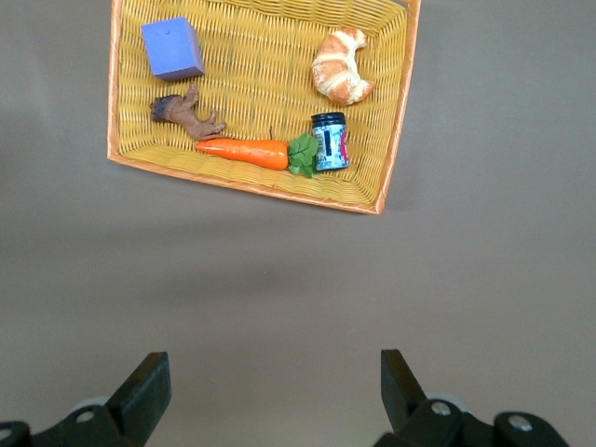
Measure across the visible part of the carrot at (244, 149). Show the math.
Actual span: about 13.7 cm
Edges: (197, 143), (287, 156)
Span in pixels = sqrt((287 - 197)^2 + (156 - 143)^2) = 91 px
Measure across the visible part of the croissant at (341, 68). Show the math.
Actual span: about 9.6 cm
Edges: (336, 31), (347, 105)
Span in pixels = sqrt((347 - 336)^2 + (105 - 31)^2) = 75 px
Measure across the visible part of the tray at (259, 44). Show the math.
Actual span: about 39.1 cm
Edges: (109, 94), (405, 107)
Span in pixels = sqrt((405 - 109)^2 + (107 - 94)^2) = 296 px
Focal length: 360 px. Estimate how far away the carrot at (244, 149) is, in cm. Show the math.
Distance = focal length * actual span / span in pixels = 360 * 13.7 / 91 = 54.2 cm
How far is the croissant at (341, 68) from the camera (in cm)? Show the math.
Distance = focal length * actual span / span in pixels = 360 * 9.6 / 75 = 46.1 cm
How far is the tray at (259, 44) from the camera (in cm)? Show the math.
Distance = focal length * actual span / span in pixels = 360 * 39.1 / 296 = 47.6 cm
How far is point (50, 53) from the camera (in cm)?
53.1
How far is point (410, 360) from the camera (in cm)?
57.9
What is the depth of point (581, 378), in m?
0.576
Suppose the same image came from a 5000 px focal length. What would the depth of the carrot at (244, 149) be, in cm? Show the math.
Distance = focal length * actual span / span in pixels = 5000 * 13.7 / 91 = 752.7 cm
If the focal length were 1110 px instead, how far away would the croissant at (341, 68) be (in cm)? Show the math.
Distance = focal length * actual span / span in pixels = 1110 * 9.6 / 75 = 142.1 cm
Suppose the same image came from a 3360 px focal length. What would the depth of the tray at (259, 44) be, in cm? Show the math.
Distance = focal length * actual span / span in pixels = 3360 * 39.1 / 296 = 443.8 cm
